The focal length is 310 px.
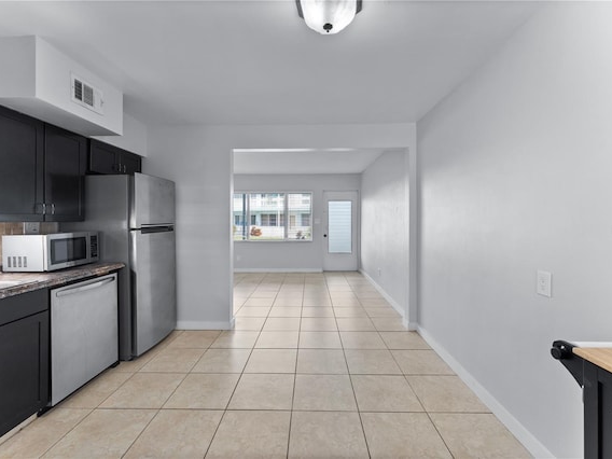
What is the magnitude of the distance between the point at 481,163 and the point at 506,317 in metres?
1.14

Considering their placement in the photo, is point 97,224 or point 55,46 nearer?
point 55,46

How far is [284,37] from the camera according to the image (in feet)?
6.65

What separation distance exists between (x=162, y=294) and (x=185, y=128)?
204 centimetres

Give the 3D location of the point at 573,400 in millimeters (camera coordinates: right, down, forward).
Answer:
(1336, 852, 1532)

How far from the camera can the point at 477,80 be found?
94.6 inches

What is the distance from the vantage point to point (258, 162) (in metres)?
6.23

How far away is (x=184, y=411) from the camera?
224 centimetres

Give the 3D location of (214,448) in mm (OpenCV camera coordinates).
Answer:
(-554, 1333, 1867)

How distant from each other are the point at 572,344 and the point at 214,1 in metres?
2.31

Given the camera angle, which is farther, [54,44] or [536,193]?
[54,44]

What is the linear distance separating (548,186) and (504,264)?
1.98ft

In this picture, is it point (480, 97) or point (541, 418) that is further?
point (480, 97)

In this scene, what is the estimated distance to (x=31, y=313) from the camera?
6.66 feet

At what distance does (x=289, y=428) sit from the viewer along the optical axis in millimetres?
2039

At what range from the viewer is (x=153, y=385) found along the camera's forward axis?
2.59 meters

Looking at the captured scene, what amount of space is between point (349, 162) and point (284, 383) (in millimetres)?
4651

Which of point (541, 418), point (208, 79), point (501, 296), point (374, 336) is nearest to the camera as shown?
point (541, 418)

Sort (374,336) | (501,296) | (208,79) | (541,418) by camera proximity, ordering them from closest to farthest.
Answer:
(541,418) < (501,296) < (208,79) < (374,336)

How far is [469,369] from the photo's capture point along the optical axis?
2535 millimetres

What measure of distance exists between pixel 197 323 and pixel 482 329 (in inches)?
123

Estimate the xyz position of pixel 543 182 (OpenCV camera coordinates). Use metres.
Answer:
(1.33, -0.26, 1.72)

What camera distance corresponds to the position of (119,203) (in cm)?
297
